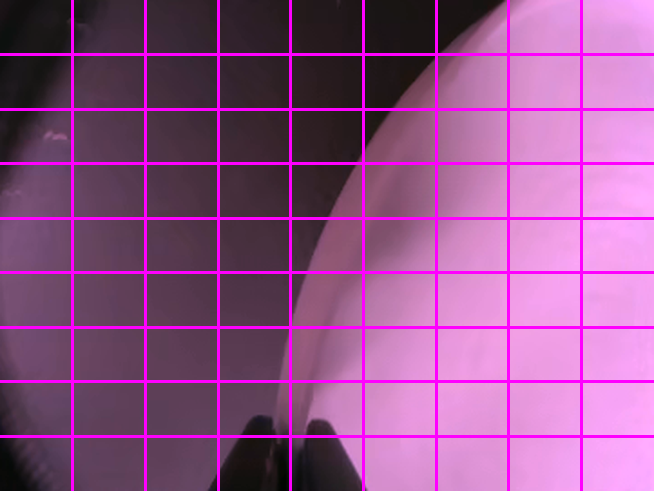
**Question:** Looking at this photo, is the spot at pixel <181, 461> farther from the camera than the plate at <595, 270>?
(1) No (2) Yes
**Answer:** 2

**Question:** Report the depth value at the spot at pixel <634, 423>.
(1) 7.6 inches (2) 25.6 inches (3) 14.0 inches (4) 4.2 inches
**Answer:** 4

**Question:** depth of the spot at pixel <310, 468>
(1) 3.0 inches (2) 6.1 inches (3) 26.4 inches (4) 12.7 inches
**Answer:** 1

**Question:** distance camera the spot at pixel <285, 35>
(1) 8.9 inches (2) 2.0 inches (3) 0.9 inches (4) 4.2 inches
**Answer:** 1

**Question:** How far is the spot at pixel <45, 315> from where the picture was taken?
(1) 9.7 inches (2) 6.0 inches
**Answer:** 1

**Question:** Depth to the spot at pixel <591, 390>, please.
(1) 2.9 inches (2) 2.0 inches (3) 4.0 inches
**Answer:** 3

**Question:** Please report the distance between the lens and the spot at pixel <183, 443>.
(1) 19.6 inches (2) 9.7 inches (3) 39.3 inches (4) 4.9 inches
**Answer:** 2

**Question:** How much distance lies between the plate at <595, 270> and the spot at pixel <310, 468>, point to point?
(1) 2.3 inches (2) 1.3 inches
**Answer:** 1

